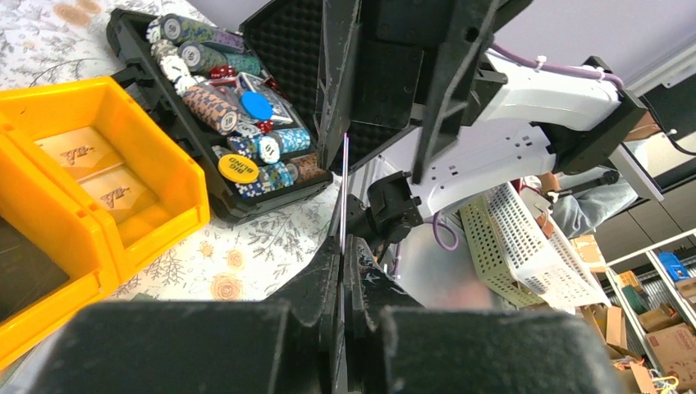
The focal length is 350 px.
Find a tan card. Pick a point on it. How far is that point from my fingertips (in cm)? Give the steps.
Where the fingertips would meet: at (344, 245), depth ≈ 14.9 cm
Tan card: at (119, 192), depth ≈ 37.9 cm
Forward = object depth − fingertip depth = 37.9 − 14.9 = 23.0 cm
Right of the fingertips ≈ -24.8 cm
Down from the fingertips ≈ -2.8 cm
Straight-line distance = √(forward² + right² + down²) = √(23.0² + (-24.8)² + (-2.8)²) = 33.9 cm
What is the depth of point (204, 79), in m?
0.500
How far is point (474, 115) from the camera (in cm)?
32.6
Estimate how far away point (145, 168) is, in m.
0.395
